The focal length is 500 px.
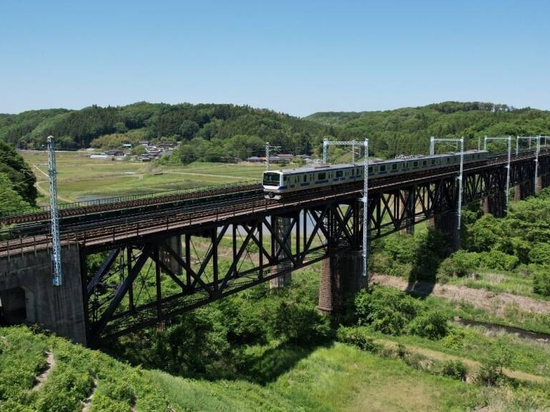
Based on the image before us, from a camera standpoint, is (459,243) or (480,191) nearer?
(459,243)

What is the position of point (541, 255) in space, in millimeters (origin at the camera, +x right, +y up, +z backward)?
(29257, -5422, -53497)

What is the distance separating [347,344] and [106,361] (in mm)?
18686

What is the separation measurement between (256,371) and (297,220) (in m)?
9.79

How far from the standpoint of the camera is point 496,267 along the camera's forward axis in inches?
2116

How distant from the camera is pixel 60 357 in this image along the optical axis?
2009 centimetres

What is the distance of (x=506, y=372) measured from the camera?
99.6 ft

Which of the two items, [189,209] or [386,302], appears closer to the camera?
[189,209]

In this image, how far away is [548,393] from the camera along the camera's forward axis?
88.2 ft

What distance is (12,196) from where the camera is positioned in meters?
46.2

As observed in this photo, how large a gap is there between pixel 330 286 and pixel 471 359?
12502mm

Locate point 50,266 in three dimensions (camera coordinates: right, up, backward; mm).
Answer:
(-9810, -2662, -22596)

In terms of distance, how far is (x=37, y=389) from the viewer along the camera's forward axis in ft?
57.9

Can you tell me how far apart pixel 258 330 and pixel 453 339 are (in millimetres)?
13917

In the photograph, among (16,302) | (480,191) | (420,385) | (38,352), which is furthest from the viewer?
(480,191)

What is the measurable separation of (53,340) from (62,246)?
164 inches

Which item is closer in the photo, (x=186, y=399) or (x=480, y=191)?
(x=186, y=399)

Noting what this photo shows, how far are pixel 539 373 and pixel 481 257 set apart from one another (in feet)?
87.6

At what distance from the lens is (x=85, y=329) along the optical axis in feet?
78.5

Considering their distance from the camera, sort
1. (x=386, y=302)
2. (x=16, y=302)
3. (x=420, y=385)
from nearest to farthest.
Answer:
1. (x=16, y=302)
2. (x=420, y=385)
3. (x=386, y=302)

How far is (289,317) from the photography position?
119 feet

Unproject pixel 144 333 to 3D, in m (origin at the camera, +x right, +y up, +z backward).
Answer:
(-8.00, -7.91, -31.59)

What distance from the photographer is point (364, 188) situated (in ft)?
129
